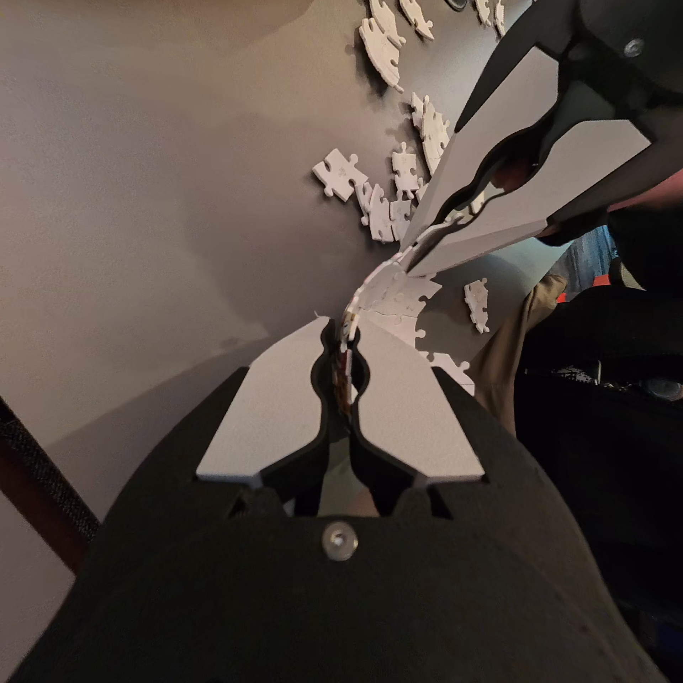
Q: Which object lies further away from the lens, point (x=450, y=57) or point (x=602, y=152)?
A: Point (x=450, y=57)
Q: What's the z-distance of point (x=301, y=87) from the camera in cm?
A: About 16.1 centimetres
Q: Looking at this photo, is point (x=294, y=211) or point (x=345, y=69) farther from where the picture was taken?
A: Point (x=345, y=69)
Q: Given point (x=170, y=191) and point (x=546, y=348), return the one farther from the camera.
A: Point (x=546, y=348)
